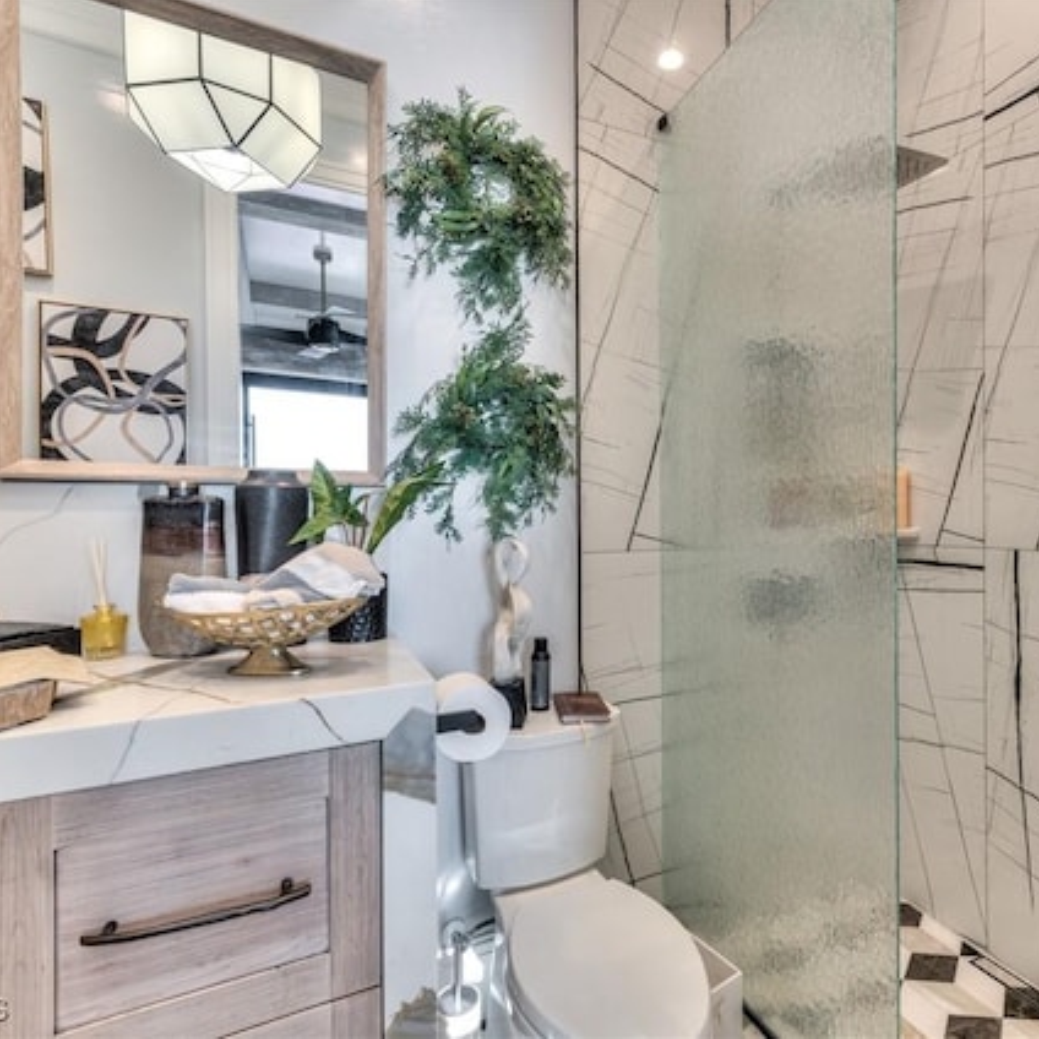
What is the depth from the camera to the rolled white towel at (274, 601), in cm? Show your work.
Opposite edges: (245, 604), (303, 599)
Actual span across the view ~ 8.1 cm
Span in the image = sqrt((303 - 245)**2 + (604 - 599)**2) = 58 px
Focal length ~ 720 px
Depth = focal length * actual span / span in the image = 720 * 8.1 / 58 = 100.6 cm
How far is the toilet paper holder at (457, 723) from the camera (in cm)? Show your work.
Opposite edges: (435, 722), (485, 722)
Actual span across the view ~ 8.5 cm
Span in the image = 485 - 435 = 50 px
Depth = focal length * actual span / span in the image = 720 * 8.5 / 50 = 122.4 cm
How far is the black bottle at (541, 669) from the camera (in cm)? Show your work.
Opposite edges: (541, 636), (540, 711)
Actual span across the view ~ 16.8 cm
Span in the image = sqrt((541 - 540)**2 + (711 - 636)**2) = 75 px
Depth = focal length * actual span / span in the image = 720 * 16.8 / 75 = 161.3 cm
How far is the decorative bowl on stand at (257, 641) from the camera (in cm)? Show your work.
Opposite edges: (174, 616), (365, 600)
Actual span across the view ~ 27.1 cm
Span in the image = sqrt((365 - 174)**2 + (616 - 600)**2) = 192 px
Depth = focal length * actual span / span in the image = 720 * 27.1 / 192 = 101.6 cm
